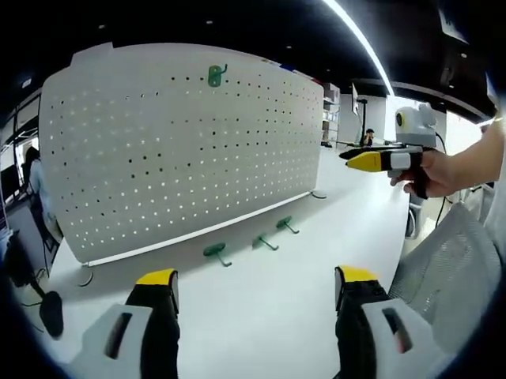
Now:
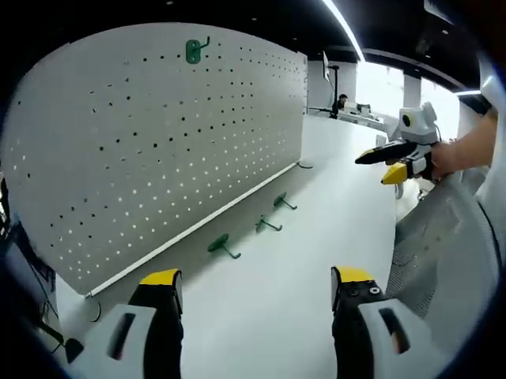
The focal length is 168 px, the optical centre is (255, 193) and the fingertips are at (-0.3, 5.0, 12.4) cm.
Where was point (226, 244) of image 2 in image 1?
[221, 252]
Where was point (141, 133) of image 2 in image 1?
[161, 140]
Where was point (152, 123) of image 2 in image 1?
[172, 134]
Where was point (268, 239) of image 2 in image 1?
[263, 256]
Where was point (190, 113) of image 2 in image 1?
[207, 130]
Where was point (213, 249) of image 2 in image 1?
[208, 253]
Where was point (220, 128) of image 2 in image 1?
[233, 147]
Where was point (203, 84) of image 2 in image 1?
[222, 105]
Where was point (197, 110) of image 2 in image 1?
[213, 128]
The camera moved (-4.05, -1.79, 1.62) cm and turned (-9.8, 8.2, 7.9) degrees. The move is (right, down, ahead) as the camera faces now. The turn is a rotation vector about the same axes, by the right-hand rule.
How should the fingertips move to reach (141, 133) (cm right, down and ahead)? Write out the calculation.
Match in image 1: (161, 140)
Lens distortion: too large to triangulate
Depth ≈ 17.7 cm
Right of the camera ≈ -15.4 cm
Down from the camera ≈ -8.1 cm
Offset = (right, down, depth) - fingertips = (-15.4, -8.1, 17.7) - (-0.3, 5.0, 12.4) = (-15.1, -13.1, 5.3) cm
Between the fingers? no
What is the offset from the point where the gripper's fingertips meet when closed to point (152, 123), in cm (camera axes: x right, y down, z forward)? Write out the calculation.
Match in image 1: (172, 134)
Lens distortion: too large to triangulate
Depth ≈ 18.4 cm
Right of the camera ≈ -14.2 cm
Down from the camera ≈ -9.6 cm
Offset = (right, down, depth) - fingertips = (-14.2, -9.6, 18.4) - (-0.3, 5.0, 12.4) = (-13.9, -14.6, 6.0) cm
Between the fingers? no
